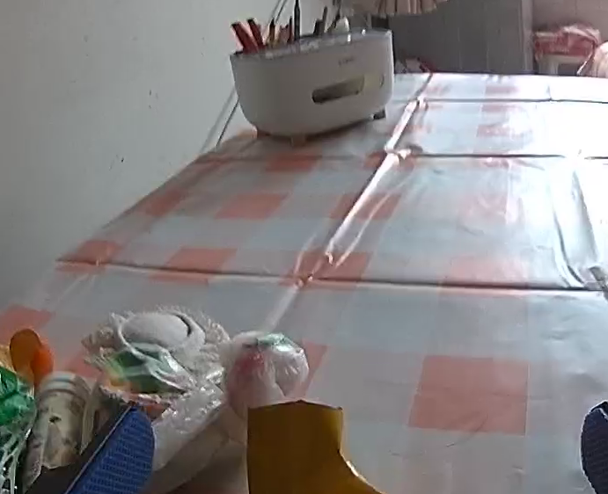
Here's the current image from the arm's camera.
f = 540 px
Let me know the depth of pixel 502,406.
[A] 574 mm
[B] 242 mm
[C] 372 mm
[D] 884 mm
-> B
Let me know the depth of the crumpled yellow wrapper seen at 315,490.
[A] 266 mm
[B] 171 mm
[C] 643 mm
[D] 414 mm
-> B
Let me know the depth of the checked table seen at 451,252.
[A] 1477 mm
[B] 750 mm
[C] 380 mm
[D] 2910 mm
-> C
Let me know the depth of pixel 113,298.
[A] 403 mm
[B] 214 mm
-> A
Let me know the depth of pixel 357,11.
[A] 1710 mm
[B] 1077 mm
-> A
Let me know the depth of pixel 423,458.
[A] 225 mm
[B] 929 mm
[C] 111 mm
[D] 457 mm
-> A
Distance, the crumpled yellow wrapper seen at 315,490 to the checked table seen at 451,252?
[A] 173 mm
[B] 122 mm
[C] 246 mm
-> C
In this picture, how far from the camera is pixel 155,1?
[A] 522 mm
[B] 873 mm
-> B
